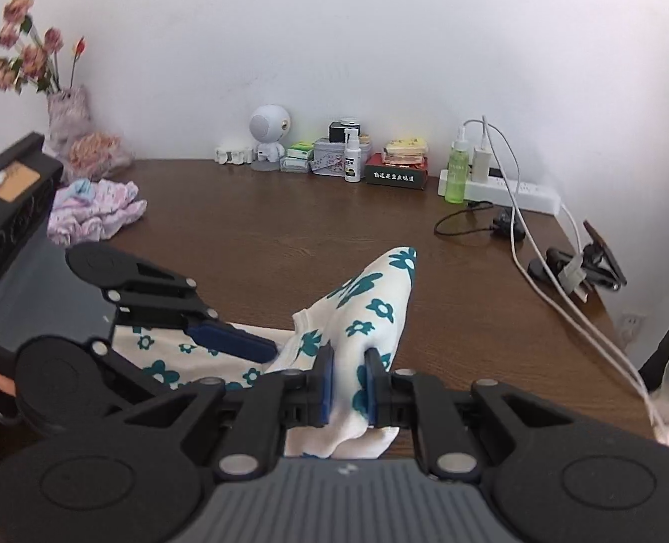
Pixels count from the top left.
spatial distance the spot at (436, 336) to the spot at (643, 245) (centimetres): 68
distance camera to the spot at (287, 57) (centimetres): 67
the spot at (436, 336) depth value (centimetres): 31
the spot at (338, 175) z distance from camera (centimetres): 68
